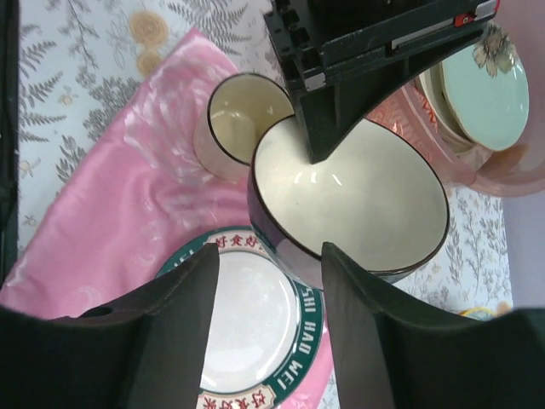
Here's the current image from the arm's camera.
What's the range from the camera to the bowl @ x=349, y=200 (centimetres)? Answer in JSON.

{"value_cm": 23.0}

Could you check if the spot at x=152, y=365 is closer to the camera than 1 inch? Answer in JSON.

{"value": false}

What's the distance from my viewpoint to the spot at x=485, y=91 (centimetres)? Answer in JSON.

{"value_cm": 48.0}

